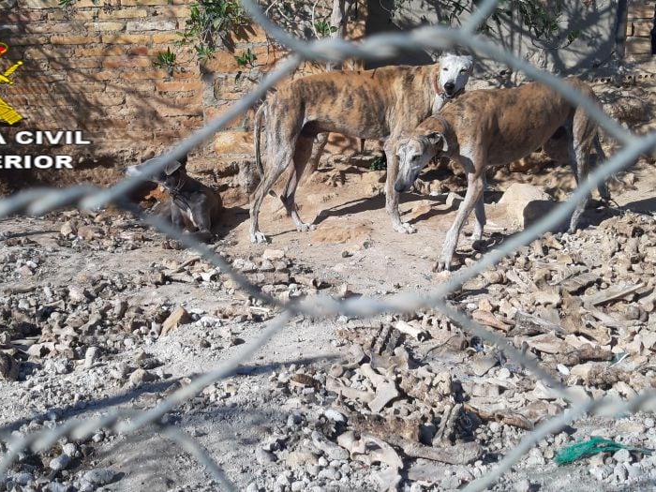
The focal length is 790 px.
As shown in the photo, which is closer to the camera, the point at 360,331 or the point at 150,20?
the point at 360,331

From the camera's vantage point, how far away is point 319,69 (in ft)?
24.9

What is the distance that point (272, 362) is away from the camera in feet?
13.2

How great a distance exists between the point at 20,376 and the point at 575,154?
466 centimetres

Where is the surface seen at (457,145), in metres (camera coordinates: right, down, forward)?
(0.94, -0.73, 5.87)

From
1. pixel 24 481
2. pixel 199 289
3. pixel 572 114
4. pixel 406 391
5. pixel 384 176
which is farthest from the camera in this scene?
pixel 384 176

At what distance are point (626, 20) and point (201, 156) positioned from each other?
13.9ft

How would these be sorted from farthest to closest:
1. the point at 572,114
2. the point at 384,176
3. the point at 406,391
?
the point at 384,176 → the point at 572,114 → the point at 406,391

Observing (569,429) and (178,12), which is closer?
(569,429)

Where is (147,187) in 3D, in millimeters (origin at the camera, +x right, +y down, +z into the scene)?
(-1897, -611, 8239)

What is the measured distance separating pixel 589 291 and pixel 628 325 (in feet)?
1.68

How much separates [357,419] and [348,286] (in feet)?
6.03

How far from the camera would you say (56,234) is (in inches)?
258

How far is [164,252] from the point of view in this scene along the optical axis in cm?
617

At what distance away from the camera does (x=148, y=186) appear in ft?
26.9

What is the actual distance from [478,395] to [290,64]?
2.84 metres

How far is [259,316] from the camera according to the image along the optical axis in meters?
4.70

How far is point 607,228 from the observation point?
6156 mm

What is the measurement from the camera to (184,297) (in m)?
5.05

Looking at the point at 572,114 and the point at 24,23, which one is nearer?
the point at 572,114

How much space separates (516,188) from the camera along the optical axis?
6.88 metres

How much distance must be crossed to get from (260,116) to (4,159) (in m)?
3.23

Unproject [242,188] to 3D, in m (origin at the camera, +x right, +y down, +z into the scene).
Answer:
(-0.86, -0.57, 7.90)
